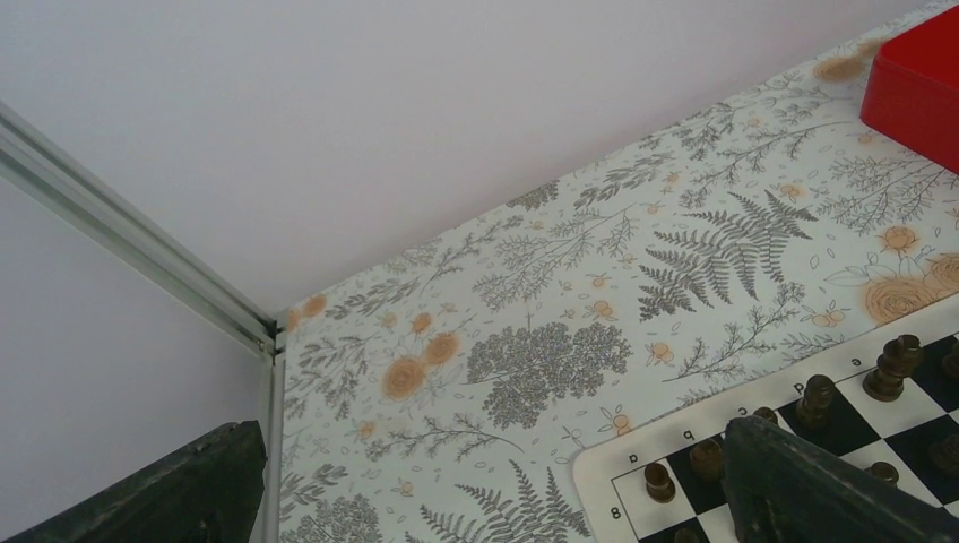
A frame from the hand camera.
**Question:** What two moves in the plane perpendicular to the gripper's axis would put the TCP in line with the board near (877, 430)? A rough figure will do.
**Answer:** right by 22 centimeters / down by 13 centimeters

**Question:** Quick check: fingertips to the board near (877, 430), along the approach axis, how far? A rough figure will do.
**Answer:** about 14 centimeters

